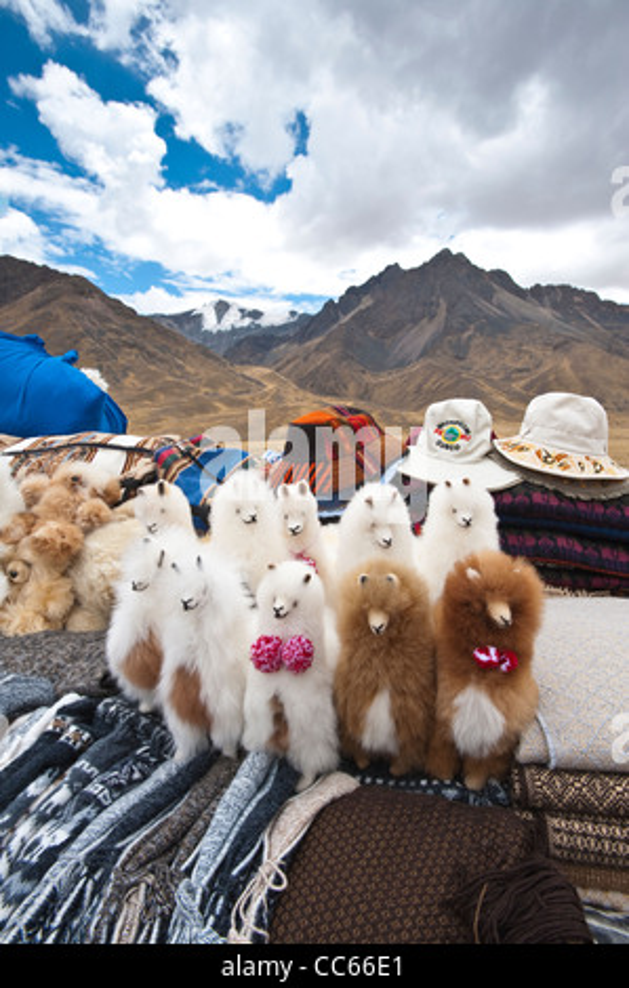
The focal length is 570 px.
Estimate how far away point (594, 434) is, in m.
1.289
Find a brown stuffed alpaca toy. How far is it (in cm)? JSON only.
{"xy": [484, 665], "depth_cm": 67.7}
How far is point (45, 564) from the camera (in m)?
1.180
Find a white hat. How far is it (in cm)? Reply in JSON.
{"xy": [457, 446], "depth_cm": 137.7}
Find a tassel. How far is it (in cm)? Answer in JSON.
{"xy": [524, 907], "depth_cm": 55.2}
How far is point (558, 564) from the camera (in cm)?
127.8
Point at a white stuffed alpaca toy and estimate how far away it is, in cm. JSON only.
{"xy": [293, 673], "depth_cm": 71.9}
